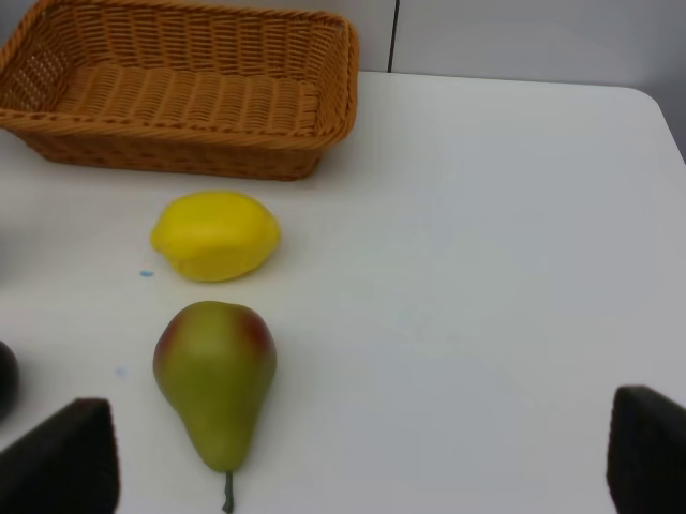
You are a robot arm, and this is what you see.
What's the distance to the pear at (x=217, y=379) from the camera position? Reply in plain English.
From the viewpoint of this photo, the pear at (x=217, y=379) is 14.4 in away.
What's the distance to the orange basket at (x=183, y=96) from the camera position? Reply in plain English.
From the viewpoint of this photo, the orange basket at (x=183, y=96) is 24.4 in away.
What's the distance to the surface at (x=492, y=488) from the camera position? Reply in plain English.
From the viewpoint of this photo, the surface at (x=492, y=488) is 15.4 in away.
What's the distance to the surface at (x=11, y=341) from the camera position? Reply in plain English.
From the viewpoint of this photo, the surface at (x=11, y=341) is 17.3 in away.
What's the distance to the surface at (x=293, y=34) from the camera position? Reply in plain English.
From the viewpoint of this photo, the surface at (x=293, y=34) is 24.5 in away.
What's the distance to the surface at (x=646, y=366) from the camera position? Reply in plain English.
From the viewpoint of this photo, the surface at (x=646, y=366) is 18.0 in away.
